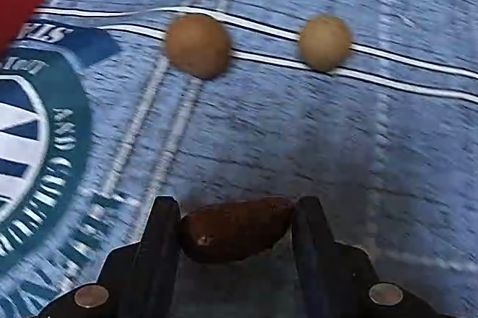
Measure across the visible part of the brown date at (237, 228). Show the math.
True span ~ 1.6 cm
Edges: (235, 200), (241, 260)
Span in the image = sqrt((241 - 235)**2 + (260 - 200)**2) = 60 px
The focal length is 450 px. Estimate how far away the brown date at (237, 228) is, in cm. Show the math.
Depth = focal length * true span / span in the image = 450 * 1.6 / 60 = 12.0 cm
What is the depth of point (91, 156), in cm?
14.9
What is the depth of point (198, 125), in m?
0.156
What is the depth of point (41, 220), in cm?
13.3
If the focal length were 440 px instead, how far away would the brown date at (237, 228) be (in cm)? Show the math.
Depth = focal length * true span / span in the image = 440 * 1.6 / 60 = 11.7 cm
